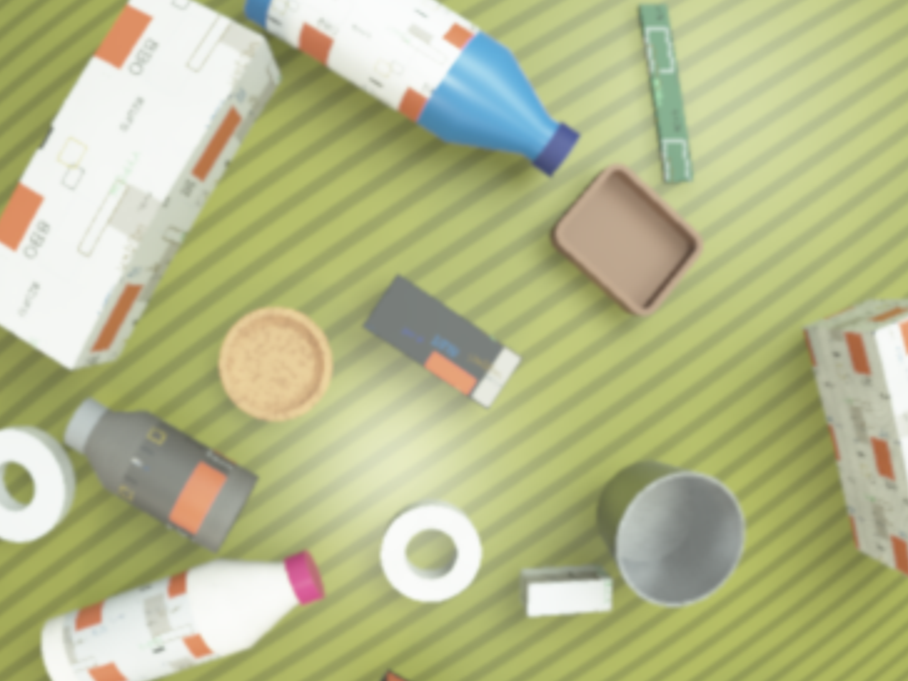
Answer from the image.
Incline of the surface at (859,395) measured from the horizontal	90 degrees
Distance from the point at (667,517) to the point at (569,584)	0.078 m
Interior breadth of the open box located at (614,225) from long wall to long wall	0.054 m
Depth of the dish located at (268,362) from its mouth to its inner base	0.007 m
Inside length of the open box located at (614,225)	0.067 m
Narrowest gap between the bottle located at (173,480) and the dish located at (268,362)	0.028 m
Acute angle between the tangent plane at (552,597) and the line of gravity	88 degrees
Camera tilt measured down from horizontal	85 degrees
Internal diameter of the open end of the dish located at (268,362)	0.056 m
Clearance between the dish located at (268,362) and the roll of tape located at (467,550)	0.080 m
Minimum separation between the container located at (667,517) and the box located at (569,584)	0.008 m
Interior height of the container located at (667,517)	0.063 m
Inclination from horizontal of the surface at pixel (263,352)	0 degrees
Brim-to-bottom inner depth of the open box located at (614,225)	0.016 m
